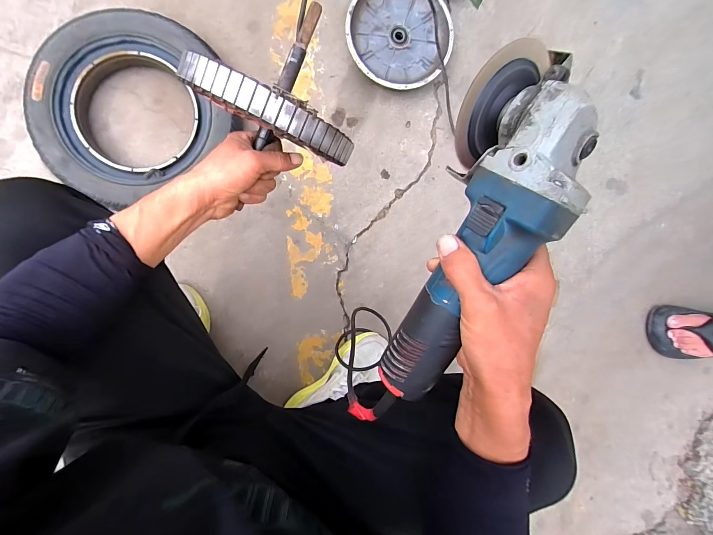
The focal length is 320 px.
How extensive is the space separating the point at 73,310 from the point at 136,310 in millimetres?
61

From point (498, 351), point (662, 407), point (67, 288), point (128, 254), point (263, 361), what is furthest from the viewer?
point (662, 407)

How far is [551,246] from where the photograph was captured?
728 mm

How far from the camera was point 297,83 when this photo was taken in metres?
0.657

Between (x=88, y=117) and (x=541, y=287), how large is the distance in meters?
0.810

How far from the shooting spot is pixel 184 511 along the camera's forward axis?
0.218 meters

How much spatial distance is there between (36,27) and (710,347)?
1.554 meters

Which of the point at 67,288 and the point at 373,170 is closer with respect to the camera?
the point at 67,288

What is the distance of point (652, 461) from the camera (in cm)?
81.6

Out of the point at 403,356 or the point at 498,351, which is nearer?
the point at 498,351

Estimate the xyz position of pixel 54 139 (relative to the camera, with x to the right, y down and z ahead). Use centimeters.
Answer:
(-53.3, -22.6, 56.8)

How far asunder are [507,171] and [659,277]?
804mm

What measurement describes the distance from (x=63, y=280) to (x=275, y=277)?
0.408 meters

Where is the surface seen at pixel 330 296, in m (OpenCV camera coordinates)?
(-0.055, 0.063, 0.690)

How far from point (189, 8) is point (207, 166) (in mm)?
538

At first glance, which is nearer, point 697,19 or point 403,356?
point 403,356

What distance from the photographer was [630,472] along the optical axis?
81.1cm

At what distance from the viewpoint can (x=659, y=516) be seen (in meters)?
0.823

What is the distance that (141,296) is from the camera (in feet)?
1.126

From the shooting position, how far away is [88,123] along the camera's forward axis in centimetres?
61.7

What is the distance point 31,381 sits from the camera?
230 millimetres

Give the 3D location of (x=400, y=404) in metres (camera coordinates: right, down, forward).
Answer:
(0.050, 0.156, 0.367)

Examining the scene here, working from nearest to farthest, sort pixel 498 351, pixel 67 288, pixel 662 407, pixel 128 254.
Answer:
pixel 498 351, pixel 67 288, pixel 128 254, pixel 662 407
